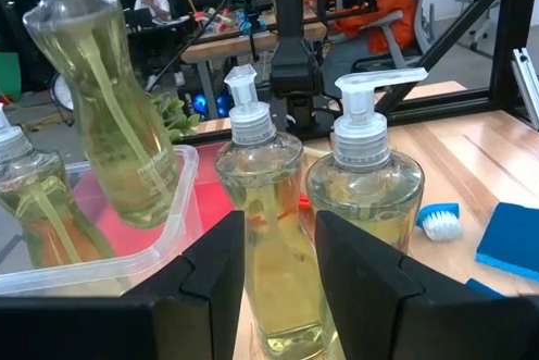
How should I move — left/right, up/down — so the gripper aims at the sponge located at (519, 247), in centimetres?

right by 25.8, down by 13.8

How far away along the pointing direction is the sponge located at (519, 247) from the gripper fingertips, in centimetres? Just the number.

20.4

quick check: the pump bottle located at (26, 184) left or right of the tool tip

left

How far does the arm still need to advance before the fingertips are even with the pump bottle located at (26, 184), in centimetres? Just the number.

15.1

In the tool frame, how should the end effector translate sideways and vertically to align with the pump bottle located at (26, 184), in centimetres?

left by 18.3, down by 4.8

